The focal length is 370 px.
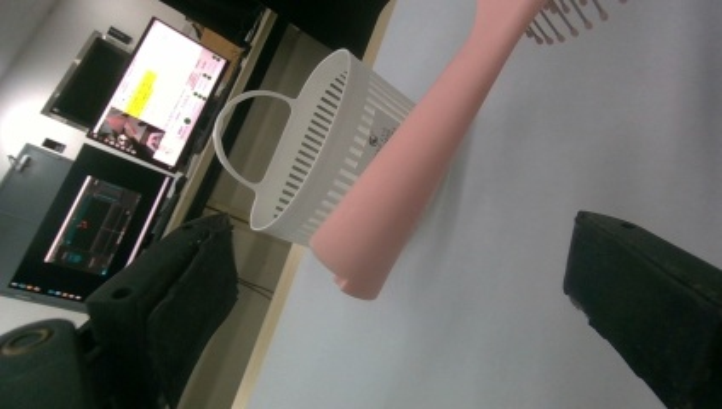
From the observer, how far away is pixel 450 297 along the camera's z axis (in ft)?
0.767

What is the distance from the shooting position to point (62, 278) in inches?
56.93

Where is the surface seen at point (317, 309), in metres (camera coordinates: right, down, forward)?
(-0.043, 0.102, 0.361)

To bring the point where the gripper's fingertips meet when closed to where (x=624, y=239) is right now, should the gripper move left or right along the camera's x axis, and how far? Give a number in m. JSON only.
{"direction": "right", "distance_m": 0.044}

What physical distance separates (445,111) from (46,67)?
4628mm

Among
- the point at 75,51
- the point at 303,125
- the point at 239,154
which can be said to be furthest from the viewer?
the point at 75,51

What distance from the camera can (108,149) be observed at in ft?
5.008

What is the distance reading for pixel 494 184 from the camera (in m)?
0.241

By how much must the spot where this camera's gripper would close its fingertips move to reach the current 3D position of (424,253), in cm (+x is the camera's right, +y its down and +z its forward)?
(3.6, 2.8, 15.6)

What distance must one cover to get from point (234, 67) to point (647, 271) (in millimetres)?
1950

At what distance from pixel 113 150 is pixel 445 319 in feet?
5.671

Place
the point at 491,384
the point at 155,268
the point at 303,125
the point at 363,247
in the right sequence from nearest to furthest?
the point at 155,268 < the point at 363,247 < the point at 491,384 < the point at 303,125

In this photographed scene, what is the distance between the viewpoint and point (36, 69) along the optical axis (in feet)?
11.132

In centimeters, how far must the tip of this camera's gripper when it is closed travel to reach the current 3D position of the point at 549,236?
12.2

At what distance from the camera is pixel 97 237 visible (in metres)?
1.506

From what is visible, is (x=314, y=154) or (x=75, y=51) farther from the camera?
(x=75, y=51)

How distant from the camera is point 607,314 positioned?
8.1 cm

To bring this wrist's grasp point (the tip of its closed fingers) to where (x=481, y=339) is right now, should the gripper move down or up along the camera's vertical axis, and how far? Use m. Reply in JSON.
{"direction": "down", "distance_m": 0.068}

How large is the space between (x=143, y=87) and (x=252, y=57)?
53.4cm

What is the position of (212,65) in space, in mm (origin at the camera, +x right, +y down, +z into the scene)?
(-704, -652, 1726)

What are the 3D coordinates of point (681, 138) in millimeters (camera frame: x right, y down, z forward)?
(142, -29, 163)

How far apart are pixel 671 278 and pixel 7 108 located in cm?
461.6

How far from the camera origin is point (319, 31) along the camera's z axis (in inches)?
51.63

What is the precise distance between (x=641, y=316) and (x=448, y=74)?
82 mm

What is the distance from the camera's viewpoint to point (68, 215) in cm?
146.0

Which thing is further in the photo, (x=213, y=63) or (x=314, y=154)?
(x=213, y=63)

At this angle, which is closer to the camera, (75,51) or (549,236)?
(549,236)
